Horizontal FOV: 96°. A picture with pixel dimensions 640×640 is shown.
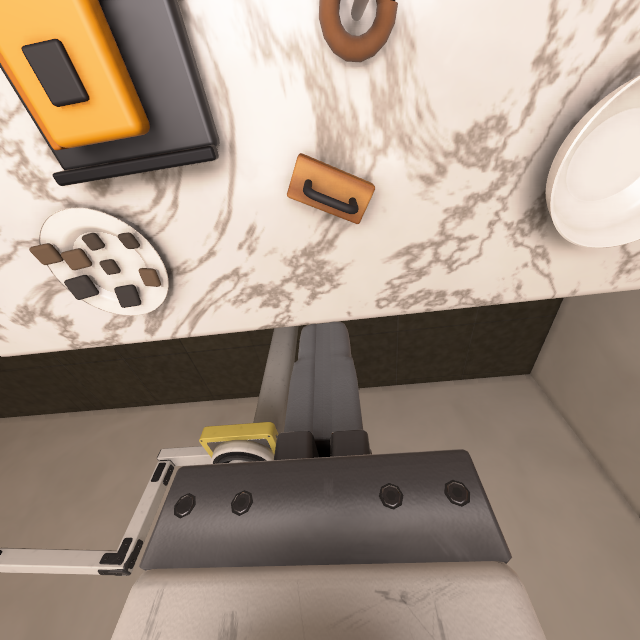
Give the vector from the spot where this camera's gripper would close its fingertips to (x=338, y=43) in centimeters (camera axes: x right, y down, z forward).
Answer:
(1.6, -28.0, 15.0)

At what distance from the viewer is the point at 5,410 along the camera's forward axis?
7.436 feet

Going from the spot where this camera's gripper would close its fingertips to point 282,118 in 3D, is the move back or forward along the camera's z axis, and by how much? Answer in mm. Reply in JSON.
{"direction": "forward", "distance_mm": 203}

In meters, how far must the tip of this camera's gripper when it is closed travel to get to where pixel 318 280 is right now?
0.340

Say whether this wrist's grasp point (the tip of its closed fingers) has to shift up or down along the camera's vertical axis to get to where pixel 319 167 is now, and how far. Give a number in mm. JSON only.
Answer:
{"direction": "up", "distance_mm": 192}

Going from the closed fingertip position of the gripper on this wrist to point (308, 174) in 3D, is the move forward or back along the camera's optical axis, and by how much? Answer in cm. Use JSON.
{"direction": "forward", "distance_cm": 21.8}

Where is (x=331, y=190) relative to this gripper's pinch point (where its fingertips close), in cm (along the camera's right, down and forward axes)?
(1.2, -17.1, 22.9)

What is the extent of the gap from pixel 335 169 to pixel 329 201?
5.9 centimetres

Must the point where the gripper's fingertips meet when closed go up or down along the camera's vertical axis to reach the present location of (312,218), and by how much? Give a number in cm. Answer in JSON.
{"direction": "up", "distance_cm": 15.1}

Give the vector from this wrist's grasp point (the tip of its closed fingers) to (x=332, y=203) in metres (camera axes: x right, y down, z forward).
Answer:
(0.011, -0.139, 0.191)

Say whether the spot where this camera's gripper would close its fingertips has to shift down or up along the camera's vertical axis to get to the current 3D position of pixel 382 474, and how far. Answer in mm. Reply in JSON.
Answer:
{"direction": "down", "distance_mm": 26}

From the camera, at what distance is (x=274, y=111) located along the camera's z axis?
0.329m

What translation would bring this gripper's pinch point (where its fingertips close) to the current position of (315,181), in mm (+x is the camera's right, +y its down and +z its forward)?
(-8, -180, 223)

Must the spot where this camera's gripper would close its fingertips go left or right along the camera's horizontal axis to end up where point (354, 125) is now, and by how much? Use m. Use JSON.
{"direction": "right", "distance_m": 0.038}

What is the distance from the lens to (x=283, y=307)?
0.496m

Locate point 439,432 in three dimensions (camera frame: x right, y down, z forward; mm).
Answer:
(717, 675, 1705)

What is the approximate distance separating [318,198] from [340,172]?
60 millimetres

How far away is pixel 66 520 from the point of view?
1.611 meters

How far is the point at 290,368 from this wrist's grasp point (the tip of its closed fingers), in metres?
0.874

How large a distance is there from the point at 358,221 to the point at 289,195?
0.097 metres
